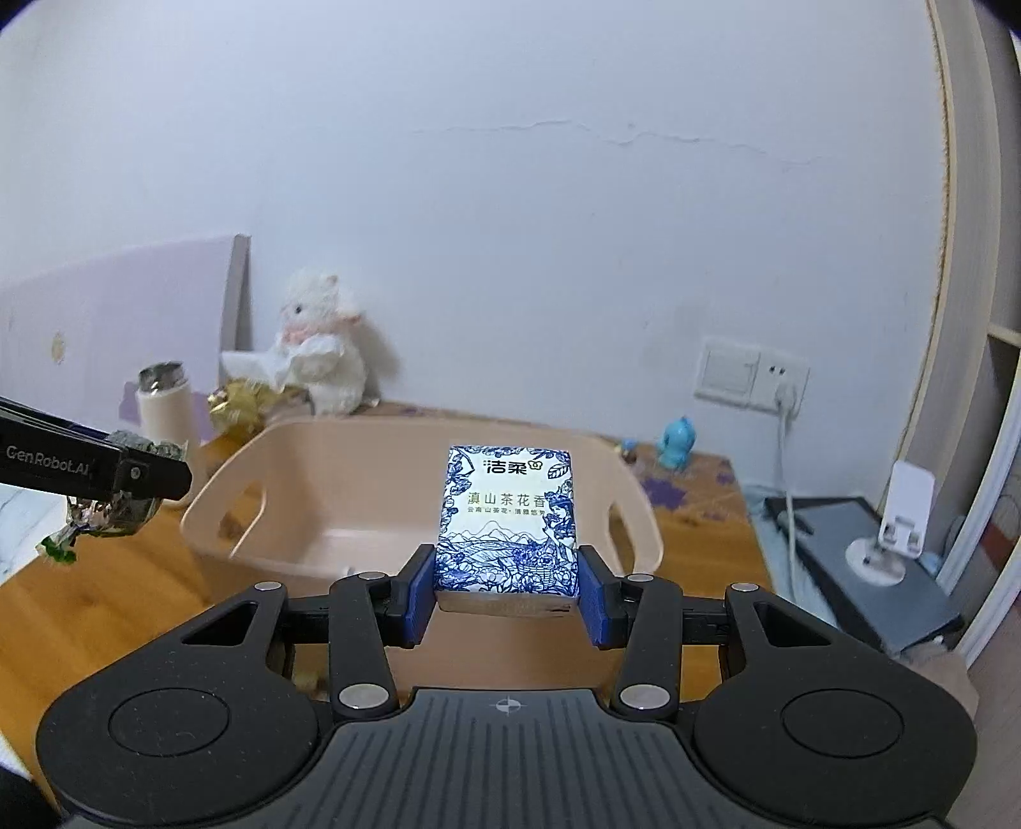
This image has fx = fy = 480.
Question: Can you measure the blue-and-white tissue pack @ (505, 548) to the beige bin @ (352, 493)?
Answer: They're about 0.326 metres apart.

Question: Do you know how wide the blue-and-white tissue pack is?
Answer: 0.040 metres or so.

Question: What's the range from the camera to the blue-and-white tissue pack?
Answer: Estimated at 0.134 metres.

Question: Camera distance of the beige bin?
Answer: Approximately 0.426 metres.

